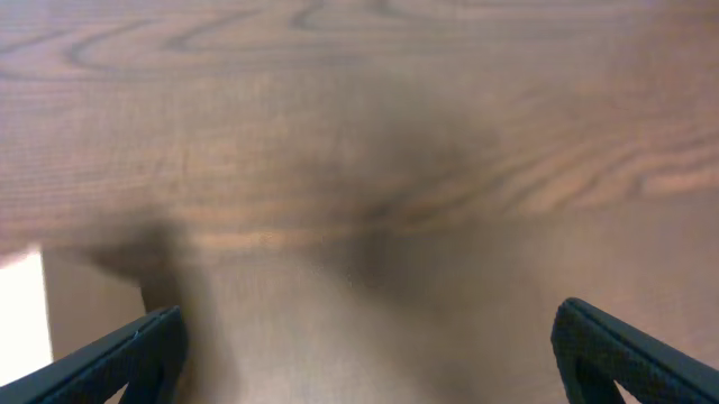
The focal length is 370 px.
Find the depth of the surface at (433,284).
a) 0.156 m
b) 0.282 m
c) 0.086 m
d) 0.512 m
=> b
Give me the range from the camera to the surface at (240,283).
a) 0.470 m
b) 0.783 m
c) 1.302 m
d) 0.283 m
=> d
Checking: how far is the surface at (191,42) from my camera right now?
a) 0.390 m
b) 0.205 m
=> a
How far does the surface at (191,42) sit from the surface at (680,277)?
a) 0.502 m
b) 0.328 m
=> a
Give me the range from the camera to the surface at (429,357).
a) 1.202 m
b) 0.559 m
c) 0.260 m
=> c
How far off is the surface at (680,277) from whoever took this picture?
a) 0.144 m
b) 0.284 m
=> b
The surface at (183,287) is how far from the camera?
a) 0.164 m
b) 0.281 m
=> b
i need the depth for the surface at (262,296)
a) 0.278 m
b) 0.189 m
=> a
